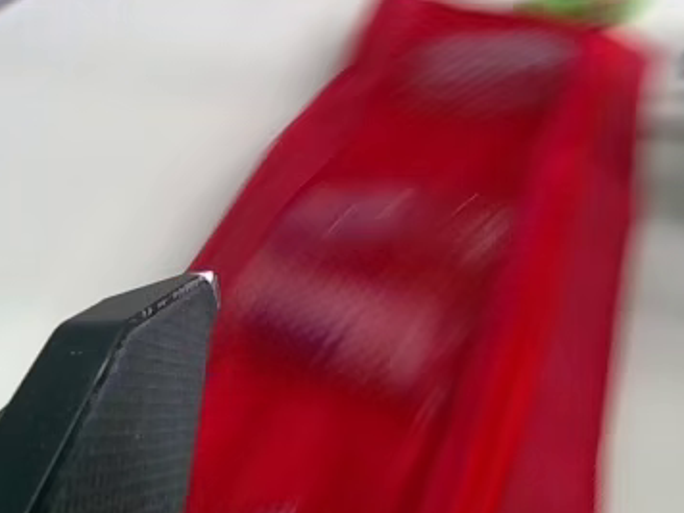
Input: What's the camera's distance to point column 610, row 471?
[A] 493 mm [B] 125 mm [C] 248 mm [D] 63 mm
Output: [C]
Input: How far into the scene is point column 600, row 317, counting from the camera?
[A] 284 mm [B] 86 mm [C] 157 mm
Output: [A]
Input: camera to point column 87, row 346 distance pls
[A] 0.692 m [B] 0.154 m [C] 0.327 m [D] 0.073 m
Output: [D]
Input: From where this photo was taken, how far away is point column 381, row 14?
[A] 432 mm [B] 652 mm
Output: [A]
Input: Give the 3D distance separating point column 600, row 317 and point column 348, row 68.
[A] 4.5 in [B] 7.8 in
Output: [B]
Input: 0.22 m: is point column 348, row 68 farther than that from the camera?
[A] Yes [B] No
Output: [A]
